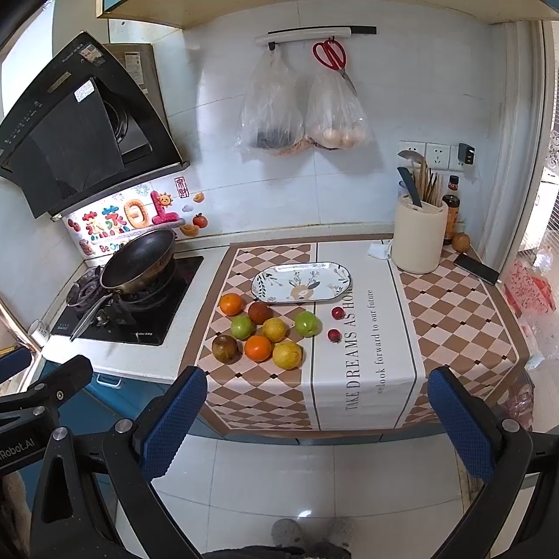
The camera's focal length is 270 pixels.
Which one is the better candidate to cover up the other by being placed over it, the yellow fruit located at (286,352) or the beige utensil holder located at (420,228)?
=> the beige utensil holder
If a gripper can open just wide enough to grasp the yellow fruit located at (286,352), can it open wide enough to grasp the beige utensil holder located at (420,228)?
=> no
